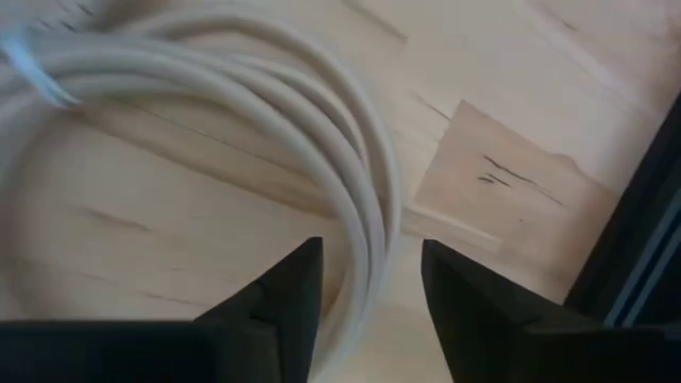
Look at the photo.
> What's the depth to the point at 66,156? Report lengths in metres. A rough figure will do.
0.10m
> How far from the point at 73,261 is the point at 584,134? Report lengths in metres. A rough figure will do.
0.21m
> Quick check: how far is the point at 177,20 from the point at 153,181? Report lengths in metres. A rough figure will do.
0.05m
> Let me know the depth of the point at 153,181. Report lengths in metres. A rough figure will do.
0.11m
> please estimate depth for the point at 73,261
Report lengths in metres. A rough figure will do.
0.11m
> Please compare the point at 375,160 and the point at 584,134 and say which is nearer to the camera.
the point at 375,160
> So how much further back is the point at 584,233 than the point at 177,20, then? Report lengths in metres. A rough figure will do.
0.07m
